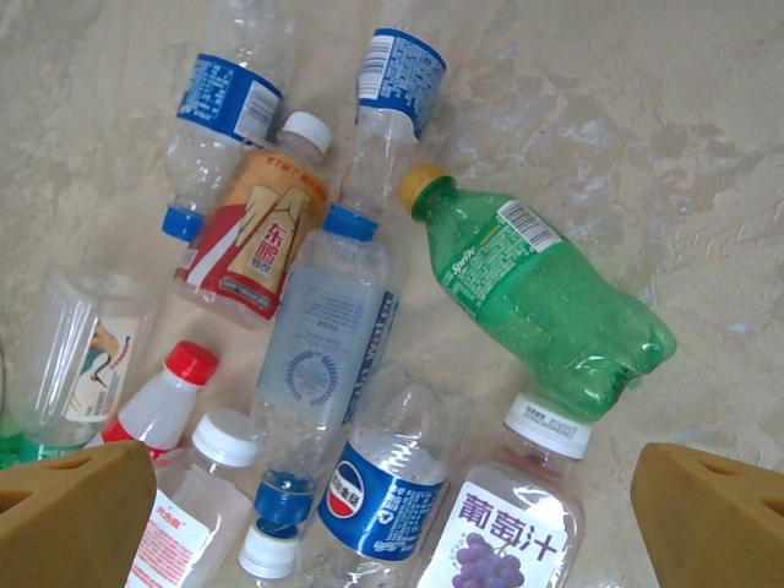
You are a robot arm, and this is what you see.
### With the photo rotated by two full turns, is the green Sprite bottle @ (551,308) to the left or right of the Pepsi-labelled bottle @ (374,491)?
Right

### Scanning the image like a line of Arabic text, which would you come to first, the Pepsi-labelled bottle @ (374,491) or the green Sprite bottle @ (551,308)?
The green Sprite bottle

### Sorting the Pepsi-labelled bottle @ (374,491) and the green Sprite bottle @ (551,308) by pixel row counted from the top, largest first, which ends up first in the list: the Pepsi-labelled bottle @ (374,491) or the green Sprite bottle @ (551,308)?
The Pepsi-labelled bottle

